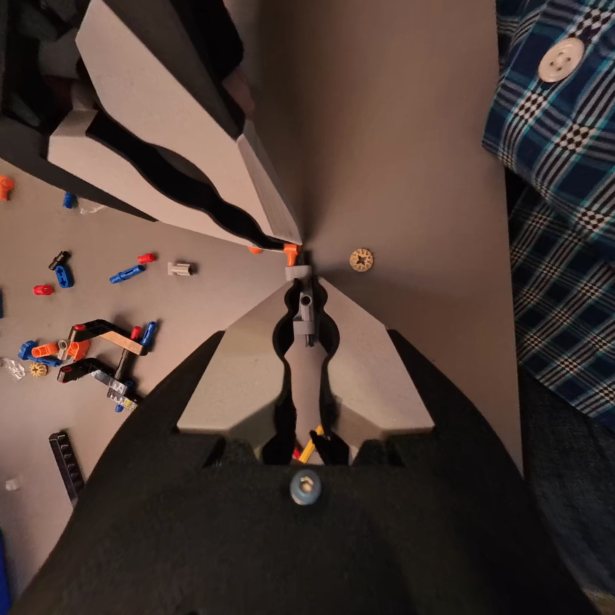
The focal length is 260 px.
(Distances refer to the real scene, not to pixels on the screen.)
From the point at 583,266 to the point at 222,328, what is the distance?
0.683 feet

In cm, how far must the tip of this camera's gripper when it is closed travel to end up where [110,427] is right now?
18.6

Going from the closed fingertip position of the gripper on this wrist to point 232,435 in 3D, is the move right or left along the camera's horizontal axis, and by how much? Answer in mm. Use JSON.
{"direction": "left", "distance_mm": 18}

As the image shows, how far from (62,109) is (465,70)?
0.572 feet

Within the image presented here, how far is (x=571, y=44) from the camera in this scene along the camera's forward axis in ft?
0.258

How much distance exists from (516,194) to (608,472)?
16.6cm

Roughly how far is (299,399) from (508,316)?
12.8 centimetres

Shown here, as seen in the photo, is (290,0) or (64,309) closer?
(290,0)

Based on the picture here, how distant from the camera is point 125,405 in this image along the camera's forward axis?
0.589 ft

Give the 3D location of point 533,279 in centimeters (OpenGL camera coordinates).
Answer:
(14.0, 1.8, -16.1)

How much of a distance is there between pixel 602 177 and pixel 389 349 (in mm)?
92

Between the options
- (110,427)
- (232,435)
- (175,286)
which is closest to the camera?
(232,435)

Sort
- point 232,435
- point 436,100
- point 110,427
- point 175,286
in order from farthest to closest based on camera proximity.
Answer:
point 110,427
point 175,286
point 436,100
point 232,435

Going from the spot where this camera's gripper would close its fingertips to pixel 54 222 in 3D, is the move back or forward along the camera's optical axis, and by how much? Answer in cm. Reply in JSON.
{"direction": "forward", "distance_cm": 2.6}

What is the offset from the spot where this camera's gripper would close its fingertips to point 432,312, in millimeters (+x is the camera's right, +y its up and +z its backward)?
(70, -18, 7)

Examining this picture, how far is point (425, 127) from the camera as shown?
0.133m

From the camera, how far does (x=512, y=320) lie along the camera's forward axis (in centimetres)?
13.8

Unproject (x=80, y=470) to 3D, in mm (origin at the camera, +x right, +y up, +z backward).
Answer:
(-179, -128, -203)

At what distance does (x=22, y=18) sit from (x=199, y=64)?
0.040m

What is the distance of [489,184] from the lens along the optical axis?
0.132 m

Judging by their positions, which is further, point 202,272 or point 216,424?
point 202,272

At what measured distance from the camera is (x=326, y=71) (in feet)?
0.452

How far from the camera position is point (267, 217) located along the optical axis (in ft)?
0.377

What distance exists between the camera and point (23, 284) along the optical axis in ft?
0.619

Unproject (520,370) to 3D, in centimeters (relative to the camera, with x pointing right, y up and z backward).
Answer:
(13.9, -4.1, -16.9)

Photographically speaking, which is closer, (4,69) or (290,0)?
(4,69)

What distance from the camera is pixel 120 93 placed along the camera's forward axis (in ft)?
0.246
